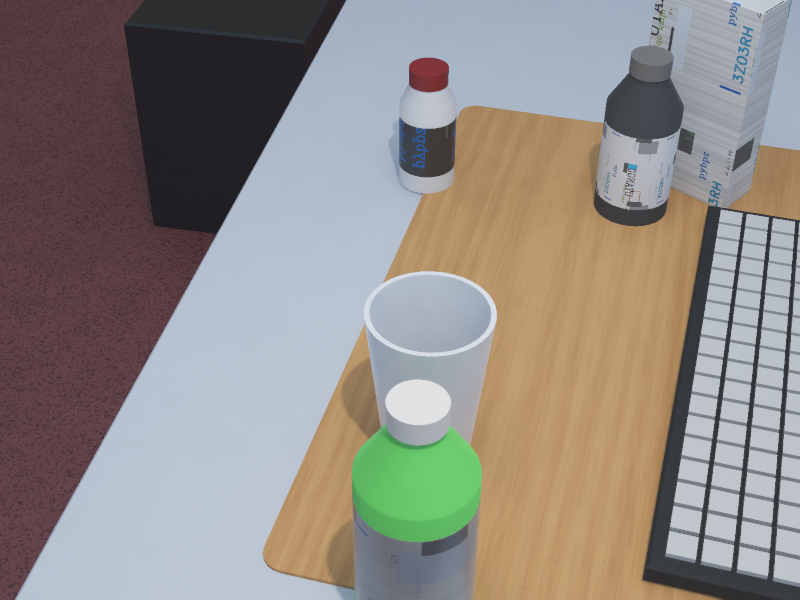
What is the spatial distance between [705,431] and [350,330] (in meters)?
0.246

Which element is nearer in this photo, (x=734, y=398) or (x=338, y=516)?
(x=338, y=516)

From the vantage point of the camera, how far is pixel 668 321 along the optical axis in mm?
839

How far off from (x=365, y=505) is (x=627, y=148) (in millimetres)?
415

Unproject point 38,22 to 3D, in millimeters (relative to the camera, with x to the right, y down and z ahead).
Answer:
(-810, -621, 2733)

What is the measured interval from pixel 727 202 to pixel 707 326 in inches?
6.56

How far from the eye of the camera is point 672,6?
88.6 cm

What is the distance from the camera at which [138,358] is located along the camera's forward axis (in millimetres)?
1862

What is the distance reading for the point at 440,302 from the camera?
712mm

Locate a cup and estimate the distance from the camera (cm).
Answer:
(431, 327), 72.3 cm

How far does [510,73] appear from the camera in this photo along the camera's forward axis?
3.656 ft

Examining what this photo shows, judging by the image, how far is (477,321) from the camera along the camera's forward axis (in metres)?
0.701

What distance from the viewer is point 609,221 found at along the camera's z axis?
3.052 feet

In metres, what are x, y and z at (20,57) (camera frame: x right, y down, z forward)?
(-0.810, -0.518, 2.605)

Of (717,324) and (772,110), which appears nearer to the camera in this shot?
(717,324)

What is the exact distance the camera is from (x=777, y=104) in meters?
1.073

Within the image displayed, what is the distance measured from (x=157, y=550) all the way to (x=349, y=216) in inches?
13.37

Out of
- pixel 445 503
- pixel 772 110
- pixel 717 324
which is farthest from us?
pixel 772 110
